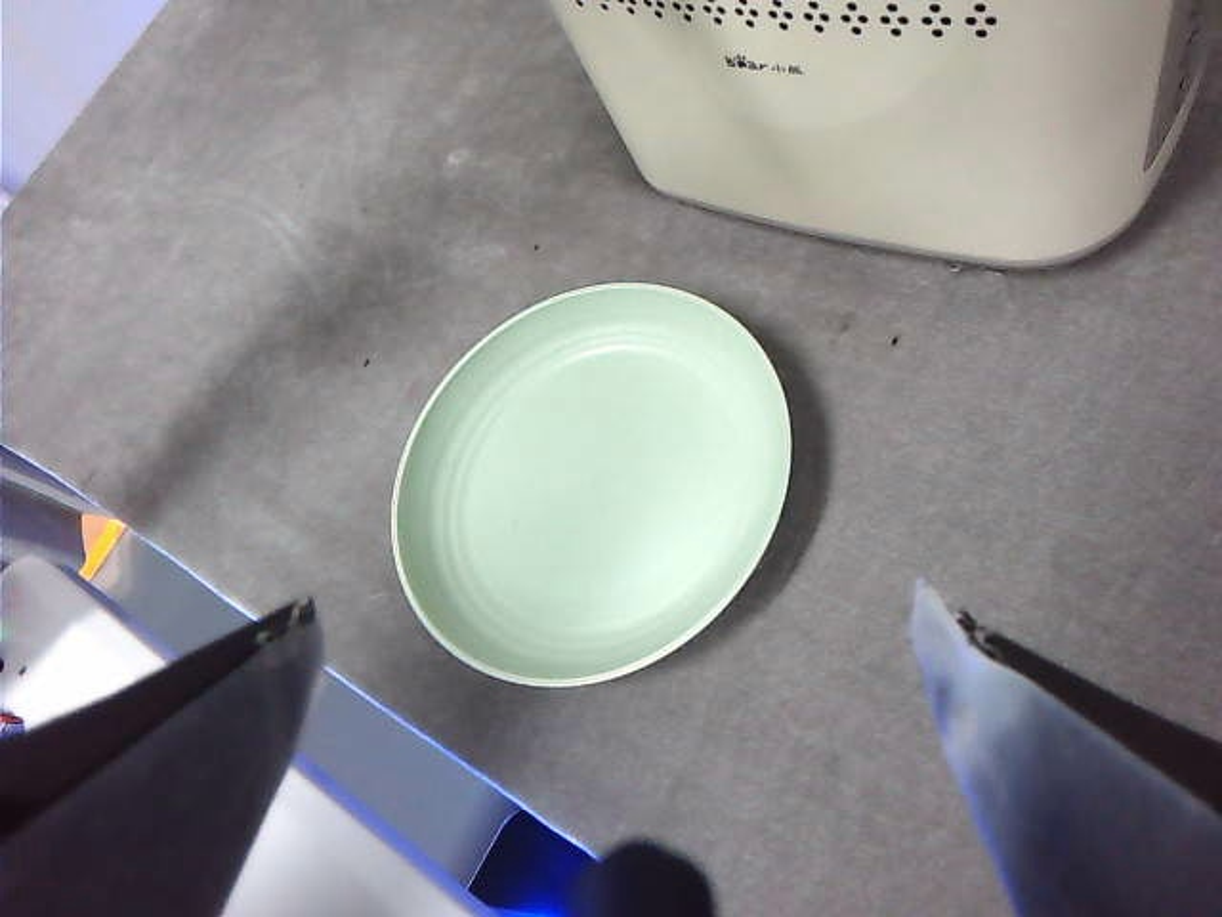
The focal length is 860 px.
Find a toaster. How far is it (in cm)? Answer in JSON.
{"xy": [990, 132], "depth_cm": 30.4}
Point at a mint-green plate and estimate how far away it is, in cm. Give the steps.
Position in the image: (592, 482)
Opposite edges: (437, 638), (745, 330)
Size in pixels = √((745 - 437)² + (638 - 330)²) = 436 px
Real size ≈ 19.6 cm
Distance = focal length · real size / size in pixels = 860 · 19.6 / 436 = 38.7 cm
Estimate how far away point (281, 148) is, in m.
0.63
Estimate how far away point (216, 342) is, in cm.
56.6
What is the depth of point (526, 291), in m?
0.48
